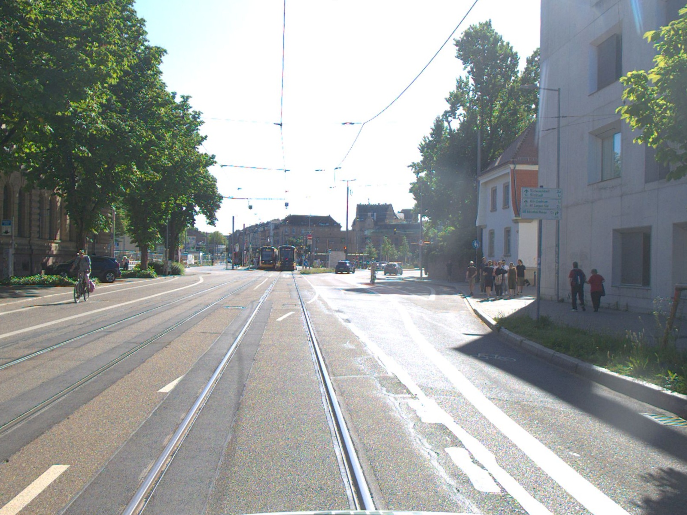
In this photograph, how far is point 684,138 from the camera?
1019 cm

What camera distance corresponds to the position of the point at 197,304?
76.1 feet

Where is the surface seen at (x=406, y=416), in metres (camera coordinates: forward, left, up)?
(6.97, -0.63, -1.52)

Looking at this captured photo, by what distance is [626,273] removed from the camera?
24.3 metres

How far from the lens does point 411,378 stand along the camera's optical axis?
900 centimetres

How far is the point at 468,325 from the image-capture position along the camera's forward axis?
1888cm

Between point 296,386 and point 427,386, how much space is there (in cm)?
160

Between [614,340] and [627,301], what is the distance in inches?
466

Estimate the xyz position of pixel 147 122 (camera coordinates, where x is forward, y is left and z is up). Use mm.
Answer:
(34869, 9888, 6509)

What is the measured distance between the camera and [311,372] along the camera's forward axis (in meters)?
9.49

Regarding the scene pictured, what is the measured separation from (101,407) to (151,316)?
11.1m

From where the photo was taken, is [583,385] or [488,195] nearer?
[583,385]

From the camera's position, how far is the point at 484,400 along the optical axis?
785 cm

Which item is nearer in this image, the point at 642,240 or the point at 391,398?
the point at 391,398

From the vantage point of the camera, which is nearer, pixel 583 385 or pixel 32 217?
pixel 583 385

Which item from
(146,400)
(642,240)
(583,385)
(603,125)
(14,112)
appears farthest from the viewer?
(603,125)

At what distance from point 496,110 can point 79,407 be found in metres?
64.7

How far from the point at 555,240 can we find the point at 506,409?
23.9 meters

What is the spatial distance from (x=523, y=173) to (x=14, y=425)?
4417 cm

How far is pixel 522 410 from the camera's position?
24.5ft

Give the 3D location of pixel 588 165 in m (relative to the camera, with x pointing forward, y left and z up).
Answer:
(26.86, -9.42, 3.39)

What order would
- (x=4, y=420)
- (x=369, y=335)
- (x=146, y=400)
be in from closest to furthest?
1. (x=4, y=420)
2. (x=146, y=400)
3. (x=369, y=335)

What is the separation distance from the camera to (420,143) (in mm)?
70868
